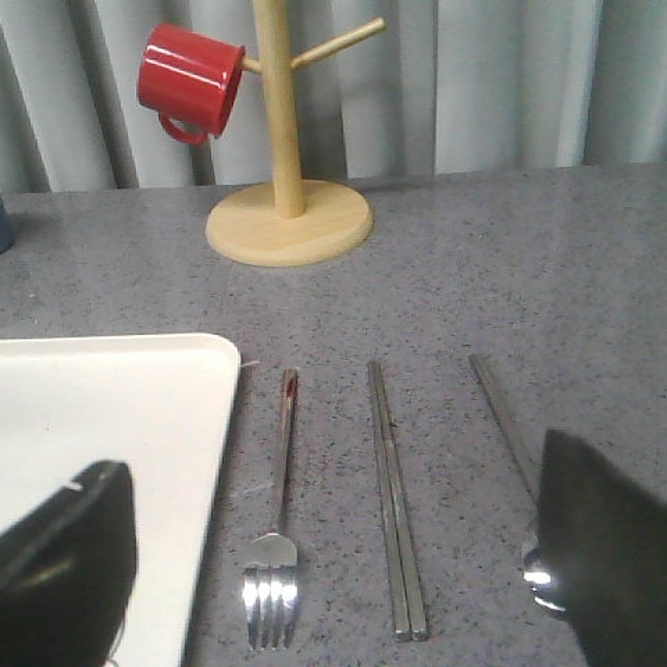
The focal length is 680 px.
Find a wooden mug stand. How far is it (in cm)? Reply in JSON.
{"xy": [293, 221], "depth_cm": 59.5}
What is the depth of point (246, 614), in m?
0.309
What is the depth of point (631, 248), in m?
0.550
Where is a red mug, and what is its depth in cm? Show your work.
Location: (191, 72)
Opposite edges: (139, 71), (233, 100)
Apparent span = sqrt((233 - 139)^2 + (100 - 71)^2) = 98 px
True span ≈ 7.2 cm
Depth = focal length * true span / apparent span = 680 * 7.2 / 98 = 50.0 cm
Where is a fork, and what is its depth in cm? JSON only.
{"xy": [271, 556], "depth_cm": 33.3}
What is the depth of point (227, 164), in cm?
70.4
